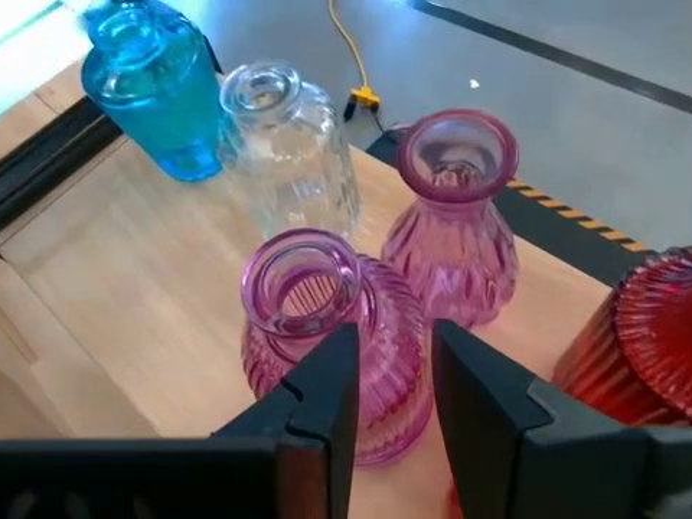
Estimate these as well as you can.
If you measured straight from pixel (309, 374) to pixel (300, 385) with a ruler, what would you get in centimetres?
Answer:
0.4 centimeters
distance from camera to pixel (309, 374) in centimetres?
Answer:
7.6 centimeters
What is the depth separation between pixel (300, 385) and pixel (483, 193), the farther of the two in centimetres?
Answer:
6.9 centimeters
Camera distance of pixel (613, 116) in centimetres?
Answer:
150.9 centimeters
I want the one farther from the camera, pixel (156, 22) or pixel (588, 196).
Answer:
pixel (588, 196)
